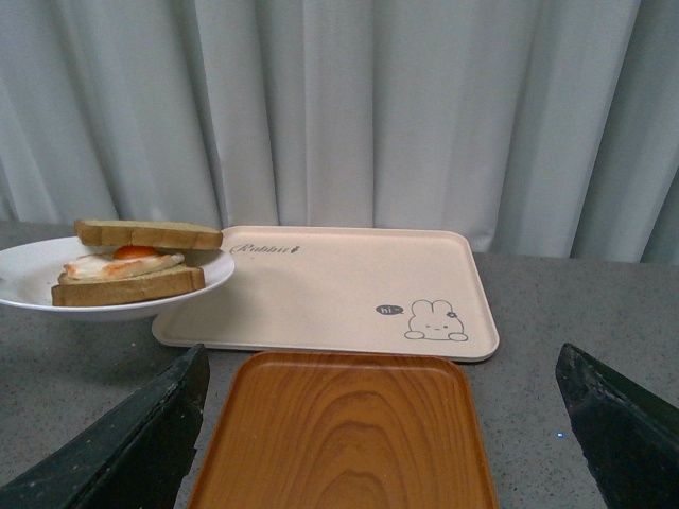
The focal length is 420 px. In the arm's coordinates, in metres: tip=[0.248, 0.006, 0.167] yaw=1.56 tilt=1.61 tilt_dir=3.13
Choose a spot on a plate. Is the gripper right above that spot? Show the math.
Plate: at (31, 265)
Where the gripper would land: below the picture
Gap right in the picture ≈ -0.319 m
Gap up in the picture ≈ 0.286 m
Picture right, in the arm's axes = (cos(yaw), sin(yaw)) = (cos(1.56), sin(1.56)) = (0.011, 1.000)
Picture up, in the arm's axes = (-sin(yaw), cos(yaw)) = (-1.000, 0.011)
Move = gap right × picture right + gap up × picture up = -0.319 × (0.011, 1.000) + 0.286 × (-1.000, 0.011) = (-0.290, -0.316) m
Target = tip + move = (0.248, 0.006) + (-0.290, -0.316) = (-0.042, -0.310) m
Length of the move = √((-0.290)² + (-0.316)²) = 0.429 m
Lined up (within 0.02 m)? 0.429 ≥ 0.02, so no
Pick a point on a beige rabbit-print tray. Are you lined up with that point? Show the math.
Beige rabbit-print tray: at (340, 285)
Where the gripper would land: below the picture
Gap right in the picture ≈ -0.015 m
Gap up in the picture ≈ 0.390 m
Picture right, in the arm's axes = (cos(yaw), sin(yaw)) = (cos(1.56), sin(1.56)) = (0.011, 1.000)
Picture up, in the arm's axes = (-sin(yaw), cos(yaw)) = (-1.000, 0.011)
Move = gap right × picture right + gap up × picture up = -0.015 × (0.011, 1.000) + 0.390 × (-1.000, 0.011) = (-0.390, -0.011) m
Target = tip + move = (0.248, 0.006) + (-0.390, -0.011) = (-0.142, -0.005) m
Length of the move = √((-0.390)² + (-0.011)²) = 0.390 m
Lined up (within 0.02 m)? 0.390 ≥ 0.02, so no
